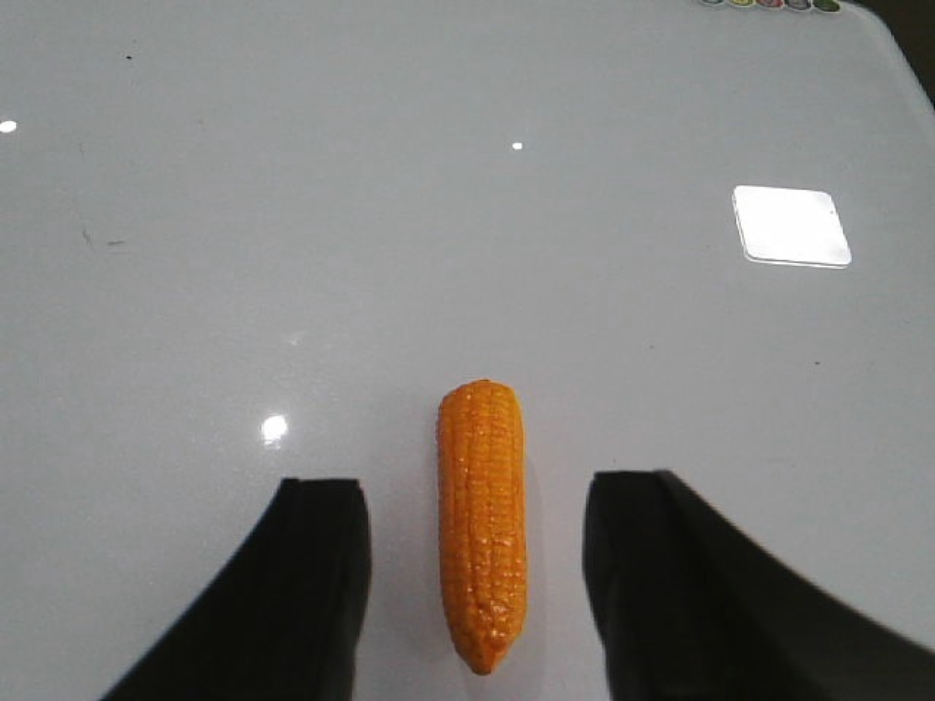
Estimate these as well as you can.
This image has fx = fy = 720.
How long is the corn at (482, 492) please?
Approximately 13.5 centimeters.
